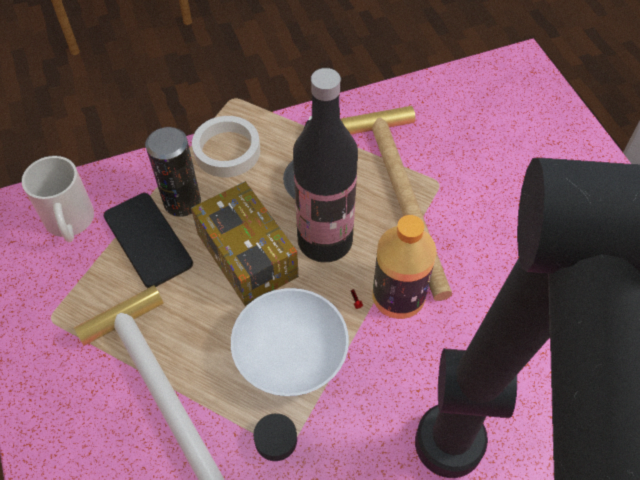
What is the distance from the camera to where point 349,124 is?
1.101m

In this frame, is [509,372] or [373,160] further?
[373,160]

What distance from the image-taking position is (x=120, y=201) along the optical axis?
3.464 ft

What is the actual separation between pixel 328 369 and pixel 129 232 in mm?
339

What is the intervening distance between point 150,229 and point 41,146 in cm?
135.0

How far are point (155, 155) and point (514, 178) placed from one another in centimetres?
50.8

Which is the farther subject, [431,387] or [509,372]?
[431,387]

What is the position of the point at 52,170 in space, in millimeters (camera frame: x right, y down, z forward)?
(-361, -94, 1006)

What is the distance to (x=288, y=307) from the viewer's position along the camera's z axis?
94.2 cm

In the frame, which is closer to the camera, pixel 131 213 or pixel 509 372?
pixel 509 372

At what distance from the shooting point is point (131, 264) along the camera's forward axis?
998 mm

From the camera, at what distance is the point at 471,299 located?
96.7 cm

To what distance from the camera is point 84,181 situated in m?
1.076

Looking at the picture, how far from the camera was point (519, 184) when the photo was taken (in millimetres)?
1070

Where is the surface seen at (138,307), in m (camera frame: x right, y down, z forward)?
(-0.228, 0.085, 0.936)

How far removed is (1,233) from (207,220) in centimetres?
30.3

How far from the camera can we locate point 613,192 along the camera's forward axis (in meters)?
0.360
